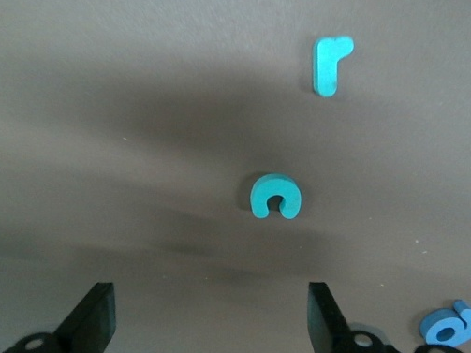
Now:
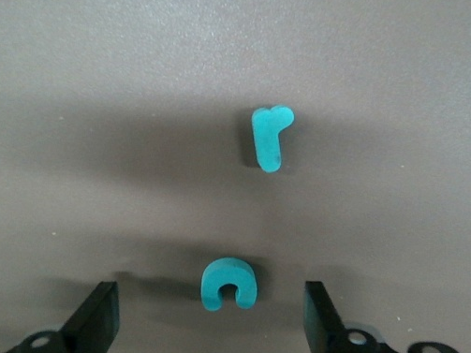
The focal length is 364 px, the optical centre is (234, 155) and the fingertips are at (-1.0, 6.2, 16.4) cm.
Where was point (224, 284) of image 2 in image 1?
[272, 195]
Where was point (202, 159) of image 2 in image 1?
[266, 80]
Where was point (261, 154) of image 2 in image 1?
[320, 79]
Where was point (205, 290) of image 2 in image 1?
[255, 199]
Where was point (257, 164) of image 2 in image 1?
[315, 88]
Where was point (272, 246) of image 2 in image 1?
[318, 166]
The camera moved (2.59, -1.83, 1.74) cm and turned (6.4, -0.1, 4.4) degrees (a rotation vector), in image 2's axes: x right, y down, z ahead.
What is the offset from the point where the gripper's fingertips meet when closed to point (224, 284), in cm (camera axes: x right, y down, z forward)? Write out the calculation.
In image 1: (272, 195)
Lens distortion: small
Corrected for the turn = (272, 195) rotated by (-6.4, 0.1, -4.4) degrees = (278, 234)
Parallax in x = 278 - 224 = 54 px
Pixels from centre = 278 - 234 = 44 px
Depth = (focal length * move right - pixels from centre * move ahead) / parallax = (364 * 2.59 - 44 * 1.74) / 54 = (942.76 - 76.56) / 54 = 866.2 / 54 = 16.0 cm
Right of the camera = (x - centre x) * depth / focal length = (224 - 234) * 16.0 / 364 = -0.4 cm
Down from the camera = (y - centre y) * depth / focal length = (284 - 155) * 16.0 / 364 = 5.7 cm
Offset = (right, down, depth) - fingertips = (-0.4, 5.7, 16.0) - (-1.0, 6.2, 16.4) = (0.6, -0.5, -0.4) cm
If I closed now, would that point be between the fingertips? yes
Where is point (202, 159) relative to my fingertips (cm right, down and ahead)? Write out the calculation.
In image 1: (266, 80)
Lens distortion: small
Corrected for the turn = (266, 80) rotated by (-6.4, 0.1, -4.4) degrees = (262, 119)
Parallax in x = 262 - 202 = 60 px
Pixels from centre = 262 - 234 = 28 px
Depth = (focal length * move right - pixels from centre * move ahead) / parallax = (364 * 2.59 - 28 * 1.74) / 60 = (942.76 - 48.72) / 60 = 894.04 / 60 = 14.9 cm
Right of the camera = (x - centre x) * depth / focal length = (202 - 234) * 14.9 / 364 = -1.3 cm
Down from the camera = (y - centre y) * depth / focal length = (159 - 155) * 14.9 / 364 = 0.2 cm
Offset = (right, down, depth) - fingertips = (-1.3, 0.2, 14.9) - (-1.0, 6.2, 16.4) = (-0.3, -6.0, -1.5) cm
If I closed now, would that point be between the fingertips? no
